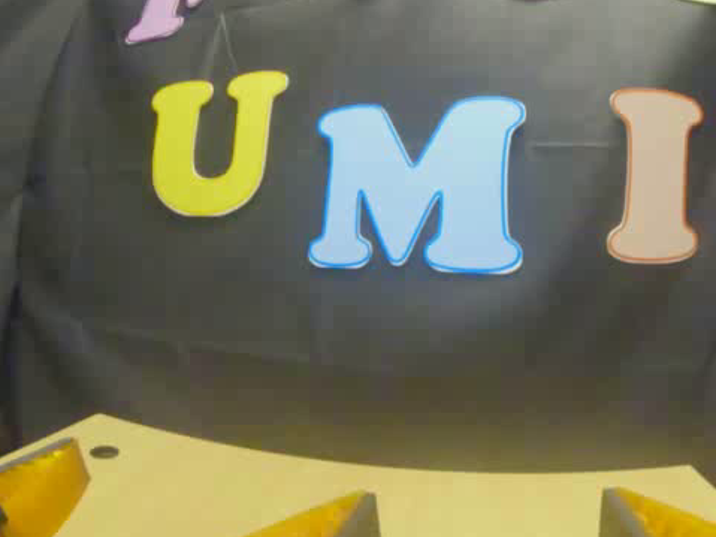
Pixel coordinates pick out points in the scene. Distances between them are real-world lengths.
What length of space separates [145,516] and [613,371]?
701 mm

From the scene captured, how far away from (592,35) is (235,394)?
95.1cm

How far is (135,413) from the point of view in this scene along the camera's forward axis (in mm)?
913

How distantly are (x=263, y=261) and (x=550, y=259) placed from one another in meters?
0.48

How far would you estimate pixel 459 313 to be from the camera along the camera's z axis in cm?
70.6

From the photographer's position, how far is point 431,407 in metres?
0.73

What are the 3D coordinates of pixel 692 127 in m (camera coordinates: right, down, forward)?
(0.480, -0.251, 0.558)

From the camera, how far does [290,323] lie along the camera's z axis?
816mm

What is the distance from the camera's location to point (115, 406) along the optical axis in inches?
36.43

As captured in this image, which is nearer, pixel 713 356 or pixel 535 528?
pixel 535 528

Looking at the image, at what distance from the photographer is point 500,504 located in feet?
1.77

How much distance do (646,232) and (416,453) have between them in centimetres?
54.0

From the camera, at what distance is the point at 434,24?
751mm

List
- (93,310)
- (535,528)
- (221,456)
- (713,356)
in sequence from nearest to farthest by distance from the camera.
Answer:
(535,528), (713,356), (221,456), (93,310)

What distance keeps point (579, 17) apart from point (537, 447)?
32.71 inches

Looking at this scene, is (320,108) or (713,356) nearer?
(713,356)

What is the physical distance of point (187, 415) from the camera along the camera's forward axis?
879mm

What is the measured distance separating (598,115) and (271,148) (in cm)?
56.1

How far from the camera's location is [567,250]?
0.64 meters

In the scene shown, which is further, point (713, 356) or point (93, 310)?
point (93, 310)

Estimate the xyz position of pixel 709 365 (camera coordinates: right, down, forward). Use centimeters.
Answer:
(51.6, 16.9, 56.3)

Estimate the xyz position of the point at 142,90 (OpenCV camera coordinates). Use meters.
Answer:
(-0.523, -0.444, 0.953)

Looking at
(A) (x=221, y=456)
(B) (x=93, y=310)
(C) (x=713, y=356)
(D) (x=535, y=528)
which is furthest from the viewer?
(B) (x=93, y=310)
